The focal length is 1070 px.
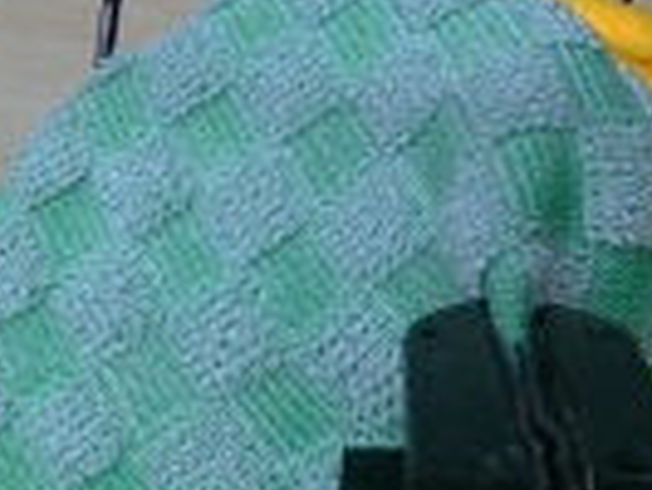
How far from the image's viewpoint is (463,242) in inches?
4.28

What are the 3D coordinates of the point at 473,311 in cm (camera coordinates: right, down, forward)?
(1.4, 0.6, 10.2)

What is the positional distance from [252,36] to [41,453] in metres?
0.06

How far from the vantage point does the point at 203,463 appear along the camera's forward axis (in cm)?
11.1

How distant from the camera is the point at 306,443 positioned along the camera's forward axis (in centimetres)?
10.7

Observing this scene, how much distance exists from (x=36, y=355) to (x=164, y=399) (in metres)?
0.02

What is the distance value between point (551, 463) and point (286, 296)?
0.131 feet

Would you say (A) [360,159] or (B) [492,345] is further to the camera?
(A) [360,159]

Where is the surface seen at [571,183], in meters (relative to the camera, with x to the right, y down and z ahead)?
(0.026, -0.006, 0.111)

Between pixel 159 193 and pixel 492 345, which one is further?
pixel 159 193

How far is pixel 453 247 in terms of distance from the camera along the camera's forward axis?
109 mm

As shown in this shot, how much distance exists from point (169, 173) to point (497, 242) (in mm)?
42

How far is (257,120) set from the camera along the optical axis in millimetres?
126

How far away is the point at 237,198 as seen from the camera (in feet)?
0.40

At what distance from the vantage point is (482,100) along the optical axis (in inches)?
4.48

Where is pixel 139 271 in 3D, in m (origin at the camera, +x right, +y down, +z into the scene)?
(-0.021, 0.003, 0.123)

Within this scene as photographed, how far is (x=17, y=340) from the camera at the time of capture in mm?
127

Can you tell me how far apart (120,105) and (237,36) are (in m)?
0.02

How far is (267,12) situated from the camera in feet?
0.44

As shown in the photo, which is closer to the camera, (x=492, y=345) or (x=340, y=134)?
(x=492, y=345)

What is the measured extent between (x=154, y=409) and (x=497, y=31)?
0.182ft
